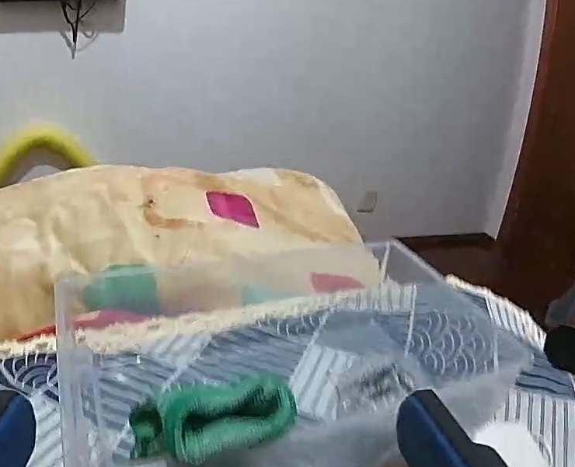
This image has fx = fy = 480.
Question: What's the range from the camera to the spot at pixel (32,144)?
Answer: 4.3 ft

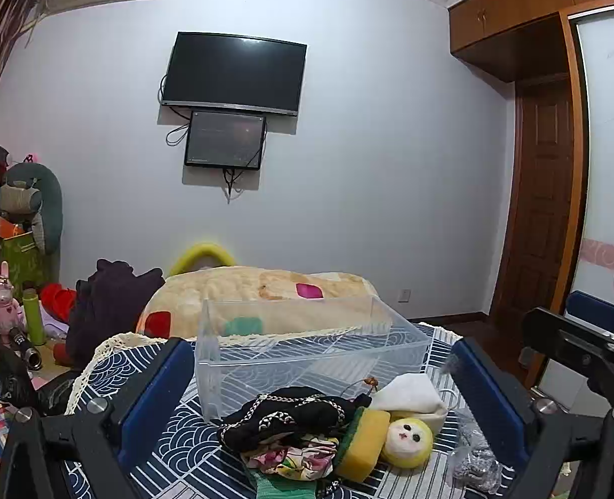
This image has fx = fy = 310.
Question: What's the range from the camera to the spot at pixel (348,410)?
Answer: 0.8 ft

